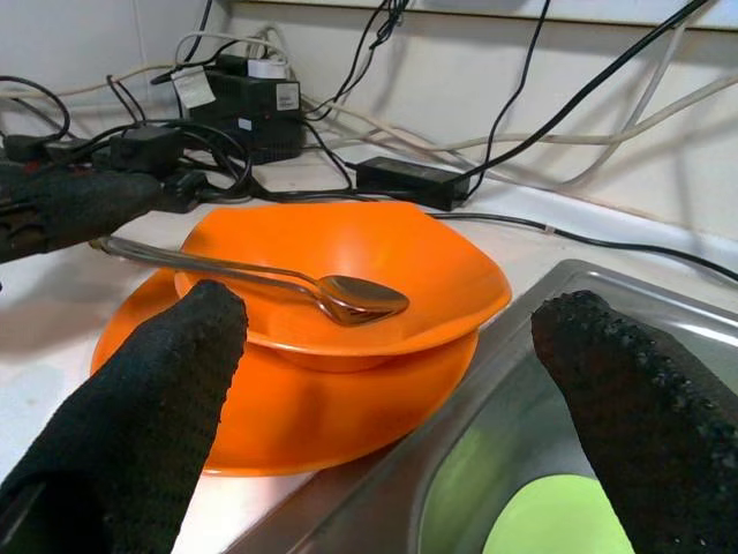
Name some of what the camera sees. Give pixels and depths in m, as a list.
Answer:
- bowl (345,248): 0.352 m

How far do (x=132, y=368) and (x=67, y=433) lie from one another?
0.039 ft

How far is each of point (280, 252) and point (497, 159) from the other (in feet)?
0.82

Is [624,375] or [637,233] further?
[637,233]

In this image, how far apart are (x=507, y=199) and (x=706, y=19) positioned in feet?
0.76

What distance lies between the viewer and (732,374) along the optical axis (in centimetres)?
34.6

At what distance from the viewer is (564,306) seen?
3.73 inches

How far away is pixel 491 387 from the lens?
0.28 meters

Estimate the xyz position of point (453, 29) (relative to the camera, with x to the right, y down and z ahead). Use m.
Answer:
(0.095, -0.276, 0.519)

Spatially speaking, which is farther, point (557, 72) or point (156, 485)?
point (557, 72)

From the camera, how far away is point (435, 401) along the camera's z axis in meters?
0.24

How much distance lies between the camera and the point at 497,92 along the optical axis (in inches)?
19.81

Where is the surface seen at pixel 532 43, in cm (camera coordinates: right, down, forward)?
(15.4, -21.7, 43.3)

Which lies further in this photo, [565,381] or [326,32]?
[326,32]

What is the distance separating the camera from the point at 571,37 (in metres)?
0.44

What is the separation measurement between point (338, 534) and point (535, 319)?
0.460ft

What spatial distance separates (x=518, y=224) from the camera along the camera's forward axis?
506mm

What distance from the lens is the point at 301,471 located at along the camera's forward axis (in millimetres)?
205
